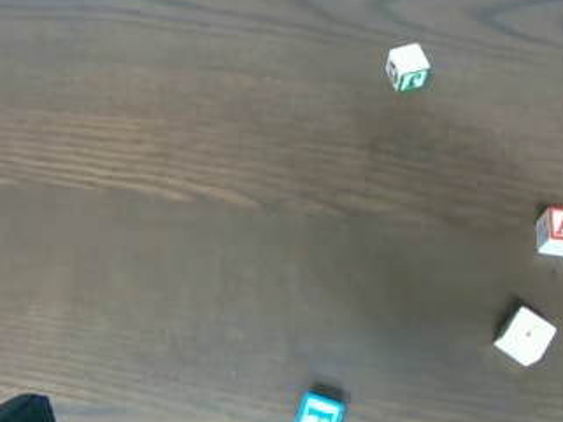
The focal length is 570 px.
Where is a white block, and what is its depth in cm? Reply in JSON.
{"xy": [525, 337], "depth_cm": 43.0}
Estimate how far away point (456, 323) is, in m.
0.46
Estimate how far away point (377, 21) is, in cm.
59.4
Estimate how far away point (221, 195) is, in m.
0.51
